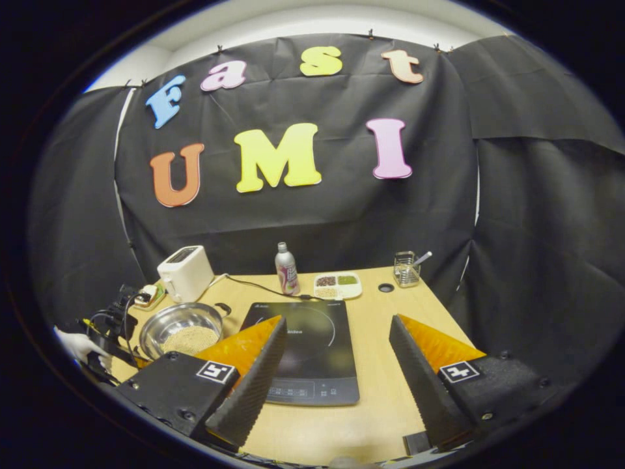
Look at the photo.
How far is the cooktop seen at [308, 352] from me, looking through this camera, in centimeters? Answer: I'd estimate 36.7 centimeters.
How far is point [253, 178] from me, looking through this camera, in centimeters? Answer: I'd estimate 80.1 centimeters.
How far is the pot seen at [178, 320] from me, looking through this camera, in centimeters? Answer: I'd estimate 47.7 centimeters.
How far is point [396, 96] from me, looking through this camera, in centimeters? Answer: I'd estimate 66.3 centimeters.
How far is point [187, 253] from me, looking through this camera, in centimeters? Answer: I'd estimate 71.1 centimeters.
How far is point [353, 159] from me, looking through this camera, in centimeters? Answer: I'd estimate 76.0 centimeters.
